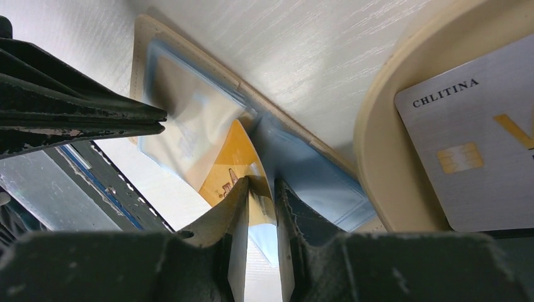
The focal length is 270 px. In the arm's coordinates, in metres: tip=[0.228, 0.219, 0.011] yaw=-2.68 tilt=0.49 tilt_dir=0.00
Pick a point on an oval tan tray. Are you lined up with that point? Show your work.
Oval tan tray: at (477, 25)
Going straight down, the gripper lands at: (262, 182)
Offset right in the picture ≈ 0.065 m
Offset up in the picture ≈ 0.087 m
Picture right, in the arm's axes = (cos(yaw), sin(yaw)) = (cos(-2.68), sin(-2.68)) = (-0.895, -0.445)
Picture up, in the arm's axes = (-sin(yaw), cos(yaw)) = (0.445, -0.895)
Move = offset right × picture right + offset up × picture up = 0.065 × (-0.895, -0.445) + 0.087 × (0.445, -0.895) = (-0.019, -0.107) m
Goal = tip + move = (0.228, 0.219) + (-0.019, -0.107) = (0.209, 0.112) m
Length of the move = √((-0.019)² + (-0.107)²) = 0.109 m
Lined up (within 0.02 m)? 0.109 ≥ 0.02, so no
